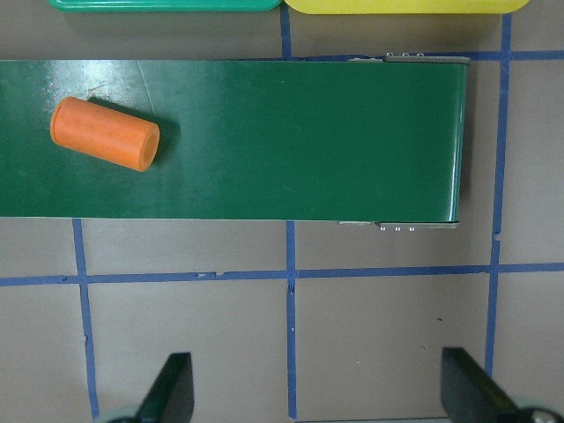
Compared with the spot at pixel (55, 157), is the spot at pixel (510, 241) closer to the camera? Reply YES or NO. Answer: NO
Compared with the spot at pixel (278, 351), is the spot at pixel (40, 158) closer to the camera? Reply YES or NO. Answer: YES
Determine the distance from the spot at pixel (59, 25) to the spot at pixel (174, 329). (Unit: centimeters) Answer: 36.6
The spot at pixel (55, 157) from the spot at pixel (40, 158), distance (centimeters)? Answer: 1.5
